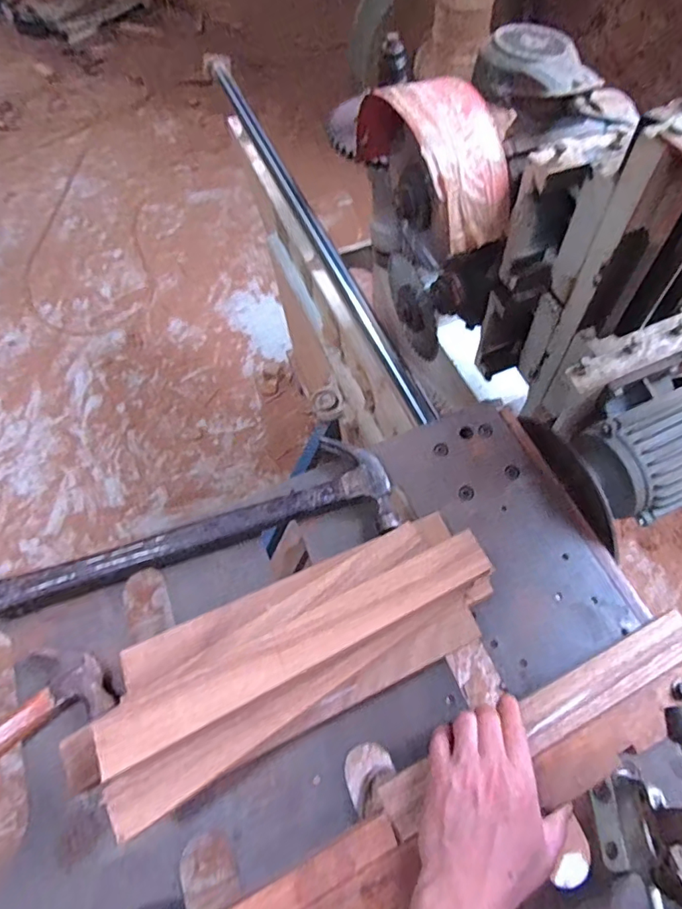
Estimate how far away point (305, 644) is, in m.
0.408
